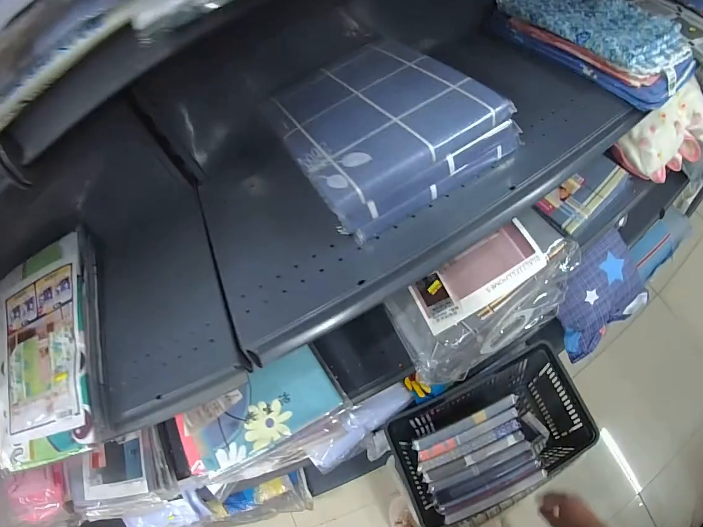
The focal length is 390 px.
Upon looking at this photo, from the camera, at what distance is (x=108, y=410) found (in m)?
0.399

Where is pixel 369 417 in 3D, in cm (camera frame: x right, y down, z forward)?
(5.0, 38.1, 89.6)

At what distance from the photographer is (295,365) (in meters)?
0.640

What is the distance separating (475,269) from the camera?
563 mm

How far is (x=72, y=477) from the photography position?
1.958ft

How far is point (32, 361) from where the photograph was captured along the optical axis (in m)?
0.415

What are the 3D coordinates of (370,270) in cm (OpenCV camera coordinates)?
(2.1, 0.7, 42.8)

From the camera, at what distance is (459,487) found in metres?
0.717

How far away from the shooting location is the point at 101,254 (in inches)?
22.27

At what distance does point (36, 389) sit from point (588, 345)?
115.1 cm

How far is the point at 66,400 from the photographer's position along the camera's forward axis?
37.5cm

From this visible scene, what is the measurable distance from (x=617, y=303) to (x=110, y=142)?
125.0cm

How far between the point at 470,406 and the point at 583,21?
92.7 cm

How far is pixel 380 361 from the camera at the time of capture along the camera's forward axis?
70.2 cm

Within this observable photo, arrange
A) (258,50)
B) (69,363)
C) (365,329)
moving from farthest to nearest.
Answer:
(365,329)
(258,50)
(69,363)

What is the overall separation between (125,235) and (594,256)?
1.048m

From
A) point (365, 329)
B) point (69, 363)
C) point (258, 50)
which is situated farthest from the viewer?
point (365, 329)

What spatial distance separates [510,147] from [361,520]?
123.3cm

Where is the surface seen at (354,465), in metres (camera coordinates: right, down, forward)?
(0.026, 0.672, 1.154)

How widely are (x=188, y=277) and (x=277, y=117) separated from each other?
0.256 meters

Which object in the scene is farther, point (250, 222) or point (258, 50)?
point (258, 50)

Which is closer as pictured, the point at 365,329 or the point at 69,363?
the point at 69,363
